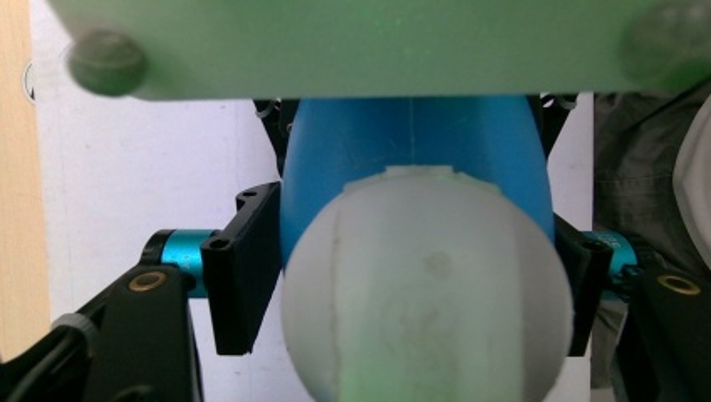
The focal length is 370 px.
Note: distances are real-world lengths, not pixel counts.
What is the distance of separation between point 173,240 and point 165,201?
0.29 m

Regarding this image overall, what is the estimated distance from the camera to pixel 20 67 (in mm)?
360

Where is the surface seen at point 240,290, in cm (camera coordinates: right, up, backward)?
(-2.5, -2.0, -8.0)

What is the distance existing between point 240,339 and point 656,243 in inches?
16.10

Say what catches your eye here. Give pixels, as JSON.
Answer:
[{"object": "cap", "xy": [420, 285]}]

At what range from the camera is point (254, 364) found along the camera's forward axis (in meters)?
0.34

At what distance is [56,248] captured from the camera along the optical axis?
354 mm

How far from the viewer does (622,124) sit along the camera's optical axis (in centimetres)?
35.2

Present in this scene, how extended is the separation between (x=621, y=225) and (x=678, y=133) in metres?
0.10

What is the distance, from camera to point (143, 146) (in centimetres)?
33.8

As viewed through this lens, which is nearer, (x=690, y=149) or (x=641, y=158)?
(x=690, y=149)

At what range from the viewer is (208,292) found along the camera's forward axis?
8.0 cm

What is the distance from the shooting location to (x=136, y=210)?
0.34m

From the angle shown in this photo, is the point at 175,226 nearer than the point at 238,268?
No

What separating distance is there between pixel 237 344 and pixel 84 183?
1.163 ft

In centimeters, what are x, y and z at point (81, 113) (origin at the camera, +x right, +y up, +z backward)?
(-26.1, 8.4, -34.3)

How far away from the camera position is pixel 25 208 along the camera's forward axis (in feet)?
1.22

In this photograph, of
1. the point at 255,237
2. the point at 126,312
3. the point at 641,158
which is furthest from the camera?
the point at 641,158
